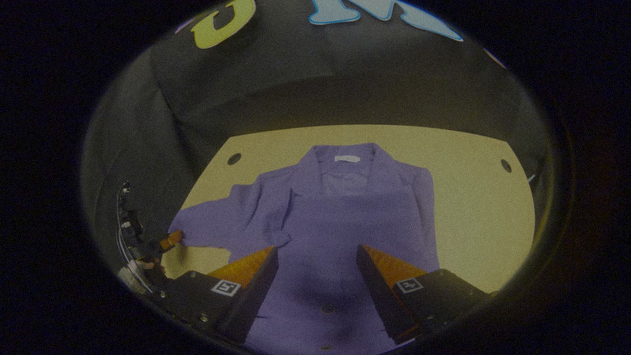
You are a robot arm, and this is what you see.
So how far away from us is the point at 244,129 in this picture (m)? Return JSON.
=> {"result_m": 0.578}
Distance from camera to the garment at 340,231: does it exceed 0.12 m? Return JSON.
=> {"result": true}
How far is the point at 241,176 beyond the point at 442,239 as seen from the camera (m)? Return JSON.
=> {"result_m": 0.238}
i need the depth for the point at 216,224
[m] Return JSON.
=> {"result_m": 0.319}
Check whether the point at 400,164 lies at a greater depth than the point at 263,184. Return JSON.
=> {"result": false}
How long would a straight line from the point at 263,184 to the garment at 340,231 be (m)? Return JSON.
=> {"result_m": 0.226}
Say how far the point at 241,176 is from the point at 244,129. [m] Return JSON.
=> {"result_m": 0.285}
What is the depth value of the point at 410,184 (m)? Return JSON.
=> {"result_m": 0.254}
